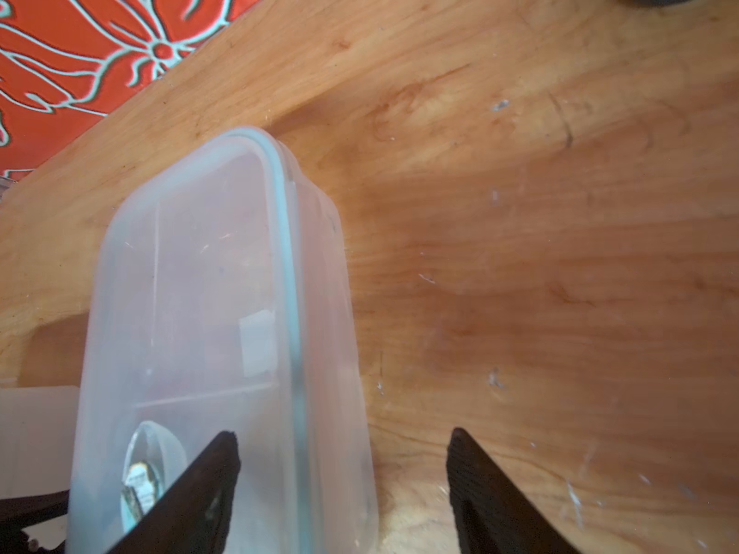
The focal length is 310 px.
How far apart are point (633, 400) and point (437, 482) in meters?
0.078

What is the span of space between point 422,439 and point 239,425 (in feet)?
0.280

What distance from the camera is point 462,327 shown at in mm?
145

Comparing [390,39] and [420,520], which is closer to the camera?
[420,520]

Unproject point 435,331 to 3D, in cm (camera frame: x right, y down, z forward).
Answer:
(3.0, 2.3, 15.0)

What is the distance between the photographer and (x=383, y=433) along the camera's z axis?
0.151 metres

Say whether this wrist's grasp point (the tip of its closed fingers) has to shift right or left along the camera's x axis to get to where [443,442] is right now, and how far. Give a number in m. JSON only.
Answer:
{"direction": "right", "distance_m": 0.039}

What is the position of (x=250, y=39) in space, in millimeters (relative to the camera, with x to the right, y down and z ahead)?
(-105, -195, 260)

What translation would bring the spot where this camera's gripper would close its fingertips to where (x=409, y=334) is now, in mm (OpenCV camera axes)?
(27, -23, 59)

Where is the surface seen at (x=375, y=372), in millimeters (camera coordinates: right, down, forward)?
(2, 45, 158)

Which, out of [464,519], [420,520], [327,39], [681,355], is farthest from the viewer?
[327,39]

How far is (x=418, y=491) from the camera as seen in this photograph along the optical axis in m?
0.140

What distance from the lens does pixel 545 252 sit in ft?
0.449

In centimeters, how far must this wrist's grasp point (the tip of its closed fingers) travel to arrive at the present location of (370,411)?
6.2

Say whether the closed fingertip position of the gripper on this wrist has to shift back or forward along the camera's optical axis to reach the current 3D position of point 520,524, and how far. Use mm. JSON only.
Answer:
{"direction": "back", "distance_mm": 31}

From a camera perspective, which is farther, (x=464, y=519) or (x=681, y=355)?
(x=681, y=355)

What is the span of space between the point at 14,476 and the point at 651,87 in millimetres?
436

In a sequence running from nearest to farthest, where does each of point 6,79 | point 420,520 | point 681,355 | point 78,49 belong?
point 681,355 < point 420,520 < point 78,49 < point 6,79

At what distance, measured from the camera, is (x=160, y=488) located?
0.139 m

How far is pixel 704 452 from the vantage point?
109 millimetres

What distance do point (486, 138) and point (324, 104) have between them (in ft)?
0.368

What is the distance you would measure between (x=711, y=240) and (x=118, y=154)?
0.480 m

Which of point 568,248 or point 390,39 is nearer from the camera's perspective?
point 568,248

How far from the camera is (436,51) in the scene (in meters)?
0.177

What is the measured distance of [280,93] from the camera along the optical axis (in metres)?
0.229

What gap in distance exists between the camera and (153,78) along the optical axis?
36.2cm

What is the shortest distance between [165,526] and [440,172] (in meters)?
0.161
